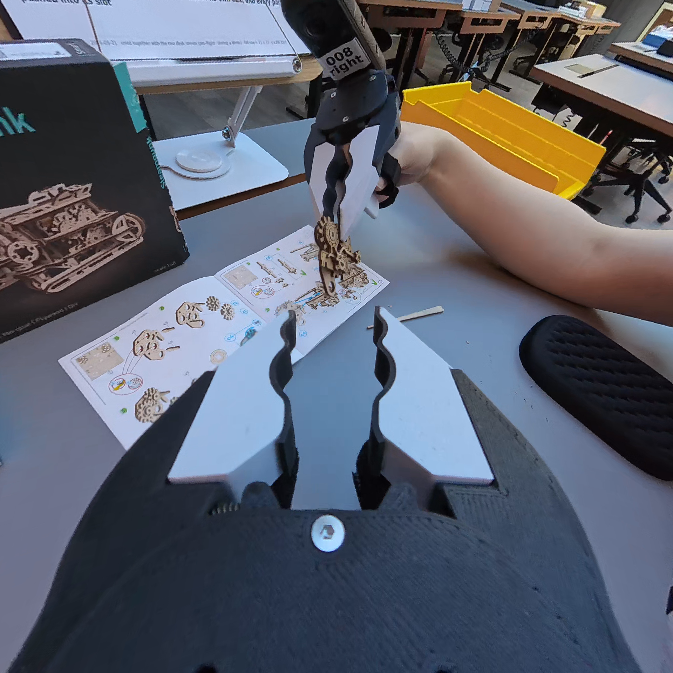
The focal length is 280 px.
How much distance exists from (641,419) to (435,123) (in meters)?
0.471

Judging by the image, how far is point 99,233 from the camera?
0.234m

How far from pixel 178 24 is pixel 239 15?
66mm

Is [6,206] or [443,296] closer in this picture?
[6,206]

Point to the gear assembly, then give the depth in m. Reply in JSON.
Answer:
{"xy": [335, 258], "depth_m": 0.230}

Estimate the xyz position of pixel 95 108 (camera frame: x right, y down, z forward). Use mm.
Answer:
(-157, -149, 184)

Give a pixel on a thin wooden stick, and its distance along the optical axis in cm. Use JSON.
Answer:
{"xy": [419, 314], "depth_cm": 33.1}

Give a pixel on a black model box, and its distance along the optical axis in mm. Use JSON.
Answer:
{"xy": [72, 182], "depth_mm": 200}

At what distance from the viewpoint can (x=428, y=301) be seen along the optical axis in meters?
0.351

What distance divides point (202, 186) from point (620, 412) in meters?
0.561

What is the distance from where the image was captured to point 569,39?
4.339 metres

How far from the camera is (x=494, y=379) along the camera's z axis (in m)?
0.302

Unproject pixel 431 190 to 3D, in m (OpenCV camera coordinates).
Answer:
(0.118, -0.180, 0.349)

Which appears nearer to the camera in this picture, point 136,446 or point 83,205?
point 136,446

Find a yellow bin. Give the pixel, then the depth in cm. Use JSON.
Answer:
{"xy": [502, 135], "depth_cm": 54.8}

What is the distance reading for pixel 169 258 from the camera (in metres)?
0.300

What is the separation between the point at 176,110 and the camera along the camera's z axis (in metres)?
2.083

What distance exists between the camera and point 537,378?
306 mm

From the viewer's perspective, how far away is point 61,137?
0.181 m

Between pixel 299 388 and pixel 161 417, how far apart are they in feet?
0.607

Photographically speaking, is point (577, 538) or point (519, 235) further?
point (519, 235)
